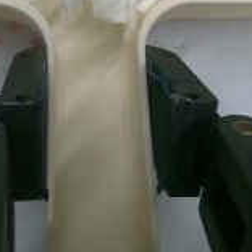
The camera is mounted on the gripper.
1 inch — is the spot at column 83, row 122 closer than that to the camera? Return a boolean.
False

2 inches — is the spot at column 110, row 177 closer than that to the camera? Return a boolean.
False

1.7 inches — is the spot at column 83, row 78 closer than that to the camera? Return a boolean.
False

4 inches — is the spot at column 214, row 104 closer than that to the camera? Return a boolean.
True

